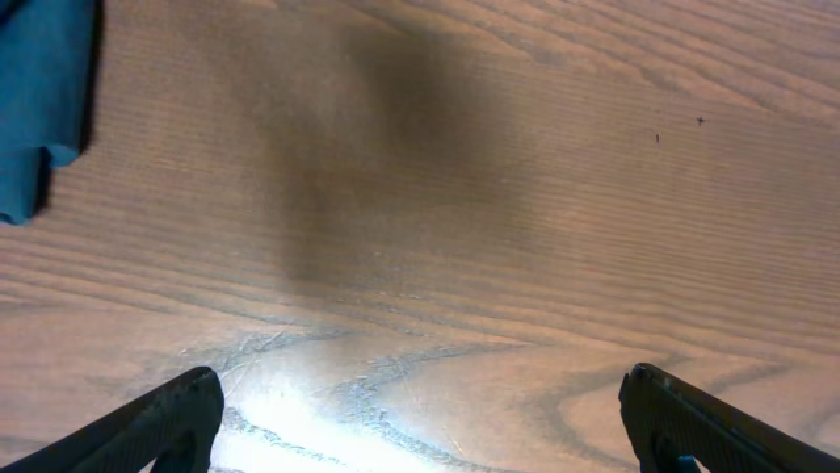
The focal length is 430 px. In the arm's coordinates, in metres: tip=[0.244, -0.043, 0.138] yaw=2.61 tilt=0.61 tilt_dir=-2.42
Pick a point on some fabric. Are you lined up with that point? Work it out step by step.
Fabric: pixel (45, 25)
Going straight down, the gripper lands at: (366, 326)
Offset right in the picture ≈ -0.156 m
Offset up in the picture ≈ 0.144 m
Picture right, in the arm's axes = (cos(yaw), sin(yaw)) = (cos(2.61), sin(2.61)) = (-0.862, 0.507)
Picture up, in the arm's axes = (-sin(yaw), cos(yaw)) = (-0.507, -0.862)
Move = offset right * picture right + offset up * picture up = -0.156 * (-0.862, 0.507) + 0.144 * (-0.507, -0.862) = (0.061, -0.203) m
Goal = tip + move = (0.244, -0.043) + (0.061, -0.203) = (0.305, -0.246) m
Distance to move = sqrt(0.061^2 + (-0.203)^2) = 0.212 m
Lined up (within 0.02 m)? 0.212 >= 0.02, so no
